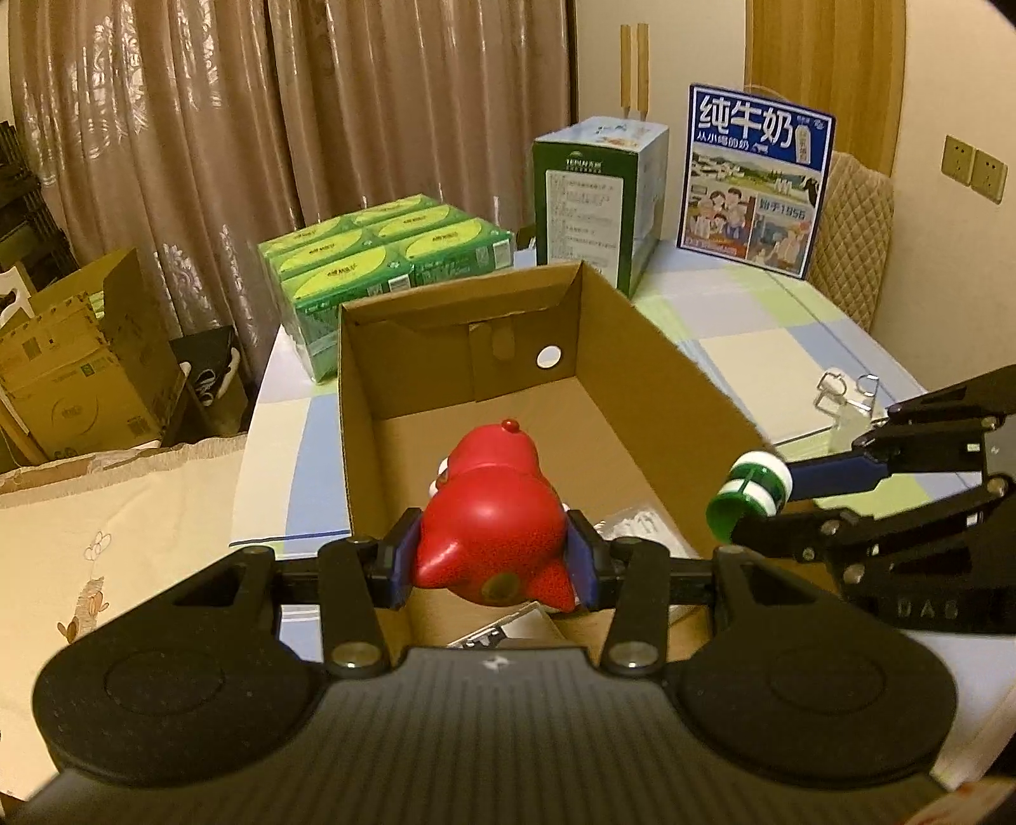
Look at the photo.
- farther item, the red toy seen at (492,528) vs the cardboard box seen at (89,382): cardboard box
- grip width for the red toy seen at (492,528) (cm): 4.0
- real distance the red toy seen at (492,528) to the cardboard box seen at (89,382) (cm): 106.5
